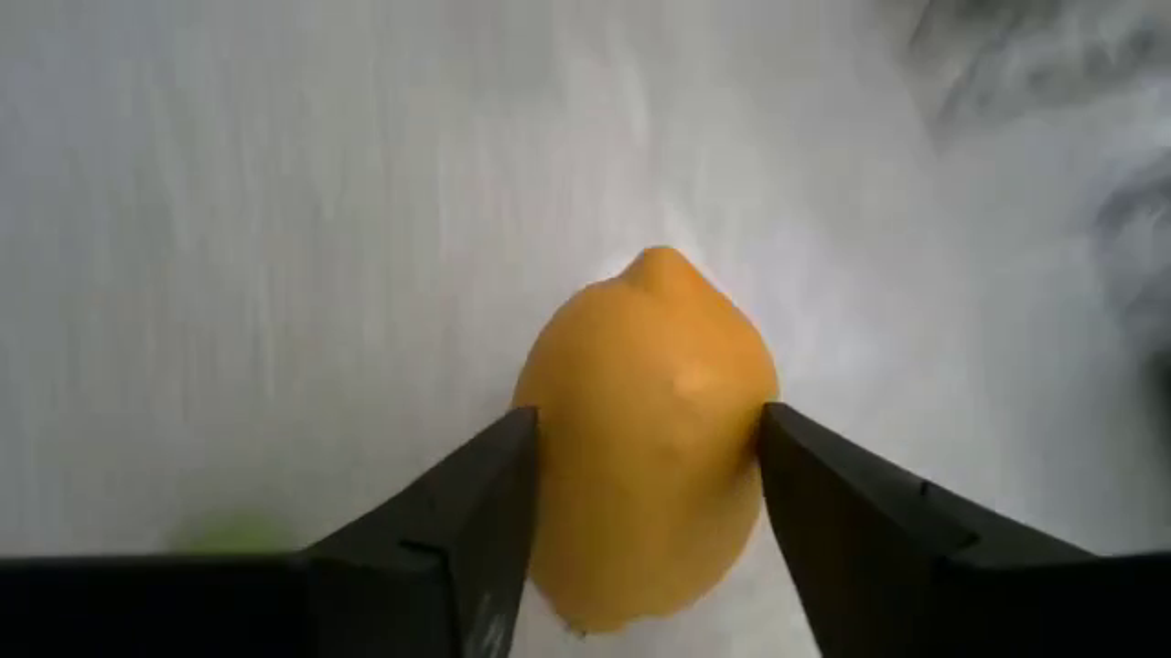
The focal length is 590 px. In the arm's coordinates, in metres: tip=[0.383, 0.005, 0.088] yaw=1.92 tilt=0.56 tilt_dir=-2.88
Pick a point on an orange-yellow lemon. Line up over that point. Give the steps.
Orange-yellow lemon: pixel (646, 435)
Spot straight below the gripper: (646, 432)
Offset right in the picture ≈ 0.000 m
Offset up in the picture ≈ -0.001 m
Picture right, in the arm's axes = (cos(yaw), sin(yaw)) = (cos(1.92), sin(1.92)) = (-0.342, 0.940)
Picture up, in the arm's axes = (-sin(yaw), cos(yaw)) = (-0.940, -0.342)
Move = offset right × picture right + offset up × picture up = 0.000 × (-0.342, 0.940) + (-0.001) × (-0.940, -0.342) = (0.001, 0.000) m
New position = tip + move = (0.383, 0.005) + (0.001, 0.000) = (0.384, 0.005) m
Length of the move = √(0.001² + 0.000²) = 0.001 m
Already lined up (within 0.02 m)? 0.001 < 0.02, so yes
